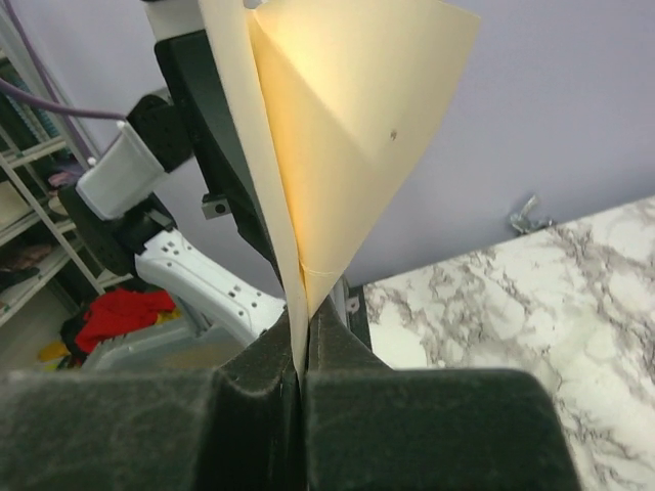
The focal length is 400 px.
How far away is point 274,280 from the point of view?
776 millimetres

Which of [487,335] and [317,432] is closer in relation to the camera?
[317,432]

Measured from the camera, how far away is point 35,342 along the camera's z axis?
2360 millimetres

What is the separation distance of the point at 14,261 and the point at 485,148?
8.703 feet

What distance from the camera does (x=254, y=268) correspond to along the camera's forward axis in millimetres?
763

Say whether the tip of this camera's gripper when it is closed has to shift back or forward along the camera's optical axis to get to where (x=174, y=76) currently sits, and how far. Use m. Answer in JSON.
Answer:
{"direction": "forward", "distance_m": 0.034}

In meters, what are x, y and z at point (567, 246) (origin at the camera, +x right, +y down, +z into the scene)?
(0.376, -0.004, 0.632)

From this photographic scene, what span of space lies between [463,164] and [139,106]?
0.53 metres

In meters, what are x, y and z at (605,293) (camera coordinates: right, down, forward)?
(0.365, 0.059, 0.526)

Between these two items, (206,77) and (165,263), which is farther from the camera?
(165,263)

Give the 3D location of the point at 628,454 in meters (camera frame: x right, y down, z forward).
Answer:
(0.273, 0.189, 0.363)

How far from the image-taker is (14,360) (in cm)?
222.5

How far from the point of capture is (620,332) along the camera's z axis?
46.9cm

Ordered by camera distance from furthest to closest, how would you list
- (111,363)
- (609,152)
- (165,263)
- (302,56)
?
(111,363), (609,152), (165,263), (302,56)

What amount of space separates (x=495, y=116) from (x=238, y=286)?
484 mm

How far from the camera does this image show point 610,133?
659 millimetres

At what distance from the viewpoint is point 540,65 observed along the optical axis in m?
0.61

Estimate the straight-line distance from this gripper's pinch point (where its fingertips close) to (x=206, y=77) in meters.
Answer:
0.11

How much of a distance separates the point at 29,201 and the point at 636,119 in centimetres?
259.3

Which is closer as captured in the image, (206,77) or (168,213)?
(206,77)

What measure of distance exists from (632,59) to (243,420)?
2.610ft

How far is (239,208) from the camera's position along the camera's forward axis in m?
0.21

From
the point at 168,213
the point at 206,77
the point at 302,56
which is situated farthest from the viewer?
the point at 168,213

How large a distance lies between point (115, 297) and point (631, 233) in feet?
7.14

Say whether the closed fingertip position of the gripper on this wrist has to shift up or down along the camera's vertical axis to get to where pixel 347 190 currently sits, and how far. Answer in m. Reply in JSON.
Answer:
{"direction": "up", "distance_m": 0.034}

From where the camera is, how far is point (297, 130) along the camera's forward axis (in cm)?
9.3

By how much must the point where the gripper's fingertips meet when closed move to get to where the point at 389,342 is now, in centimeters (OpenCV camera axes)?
(9.3, 11.9, 44.4)
